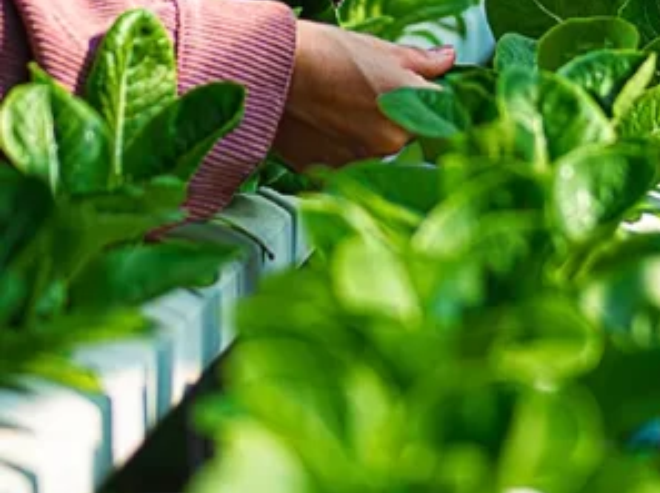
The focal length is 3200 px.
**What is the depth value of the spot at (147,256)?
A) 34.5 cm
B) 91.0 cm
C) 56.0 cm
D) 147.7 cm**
D

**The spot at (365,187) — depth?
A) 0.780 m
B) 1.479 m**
B

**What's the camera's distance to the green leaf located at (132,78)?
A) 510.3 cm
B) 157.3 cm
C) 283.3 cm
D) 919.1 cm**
B

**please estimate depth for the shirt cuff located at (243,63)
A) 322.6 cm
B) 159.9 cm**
B

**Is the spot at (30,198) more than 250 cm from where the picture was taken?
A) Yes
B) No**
B

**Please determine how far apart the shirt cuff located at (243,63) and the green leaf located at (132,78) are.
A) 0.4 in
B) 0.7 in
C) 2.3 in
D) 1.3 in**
C

